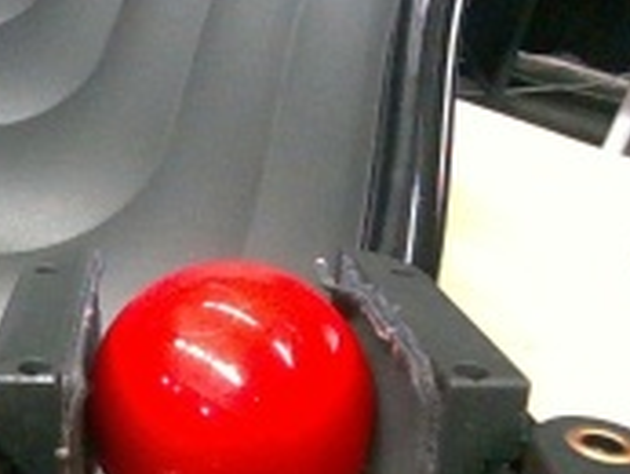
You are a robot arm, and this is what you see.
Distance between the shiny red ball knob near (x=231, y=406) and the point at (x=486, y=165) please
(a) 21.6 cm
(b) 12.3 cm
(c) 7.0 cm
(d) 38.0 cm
(d)
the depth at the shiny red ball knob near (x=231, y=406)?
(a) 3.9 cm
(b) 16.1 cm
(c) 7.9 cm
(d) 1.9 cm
(c)
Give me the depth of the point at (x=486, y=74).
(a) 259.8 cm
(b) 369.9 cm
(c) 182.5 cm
(c)
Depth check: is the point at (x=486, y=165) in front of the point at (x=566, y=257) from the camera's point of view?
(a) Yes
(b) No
(b)
